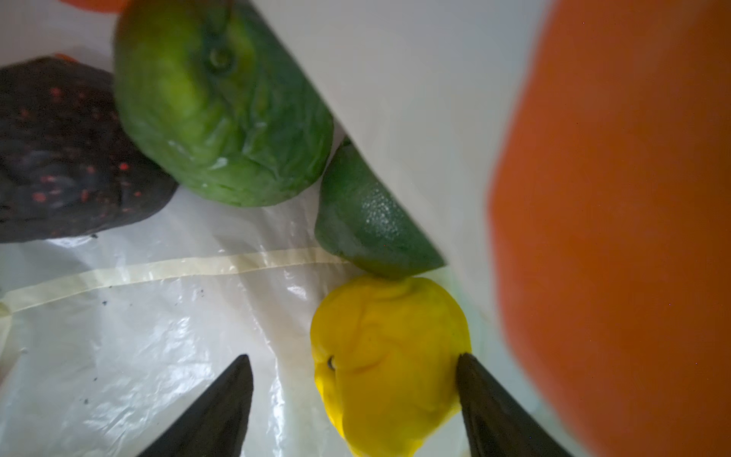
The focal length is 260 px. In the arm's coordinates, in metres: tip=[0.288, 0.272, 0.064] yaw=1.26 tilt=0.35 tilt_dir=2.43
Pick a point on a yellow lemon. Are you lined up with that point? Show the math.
Yellow lemon: at (387, 356)
Spot straight below the gripper: (354, 363)
Error right in the picture ≈ 0.012 m
Error up in the picture ≈ 0.003 m
Picture right, in the arm's axes = (cos(yaw), sin(yaw)) = (cos(1.26), sin(1.26)) = (0.306, 0.952)
Picture up, in the arm's axes = (-sin(yaw), cos(yaw)) = (-0.952, 0.306)
Move = error right * picture right + error up * picture up = 0.012 * (0.306, 0.952) + 0.003 * (-0.952, 0.306) = (0.001, 0.012) m
Target = tip + move = (0.288, 0.272) + (0.001, 0.012) = (0.289, 0.284) m
Distance to move = sqrt(0.001^2 + 0.012^2) = 0.012 m
Lined up (within 0.02 m)? 0.012 < 0.02, so yes
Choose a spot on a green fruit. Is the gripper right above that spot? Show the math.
Green fruit: at (213, 107)
Spot straight below the gripper: (354, 363)
Error right in the picture ≈ -0.035 m
Error up in the picture ≈ 0.078 m
Picture right, in the arm's axes = (cos(yaw), sin(yaw)) = (cos(1.26), sin(1.26)) = (0.306, 0.952)
Picture up, in the arm's axes = (-sin(yaw), cos(yaw)) = (-0.952, 0.306)
Move = error right * picture right + error up * picture up = -0.035 * (0.306, 0.952) + 0.078 * (-0.952, 0.306) = (-0.085, -0.009) m
Target = tip + move = (0.288, 0.272) + (-0.085, -0.009) = (0.203, 0.263) m
Distance to move = sqrt((-0.085)^2 + (-0.009)^2) = 0.085 m
Lined up (within 0.02 m)? 0.085 >= 0.02, so no
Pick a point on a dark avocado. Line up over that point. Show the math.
Dark avocado: at (59, 158)
Spot straight below the gripper: (354, 363)
Error right in the picture ≈ -0.080 m
Error up in the picture ≈ 0.069 m
Picture right, in the arm's axes = (cos(yaw), sin(yaw)) = (cos(1.26), sin(1.26)) = (0.306, 0.952)
Picture up, in the arm's axes = (-sin(yaw), cos(yaw)) = (-0.952, 0.306)
Move = error right * picture right + error up * picture up = -0.080 * (0.306, 0.952) + 0.069 * (-0.952, 0.306) = (-0.090, -0.055) m
Target = tip + move = (0.288, 0.272) + (-0.090, -0.055) = (0.198, 0.217) m
Distance to move = sqrt((-0.090)^2 + (-0.055)^2) = 0.105 m
Lined up to begin with (within 0.02 m)? 0.105 >= 0.02, so no
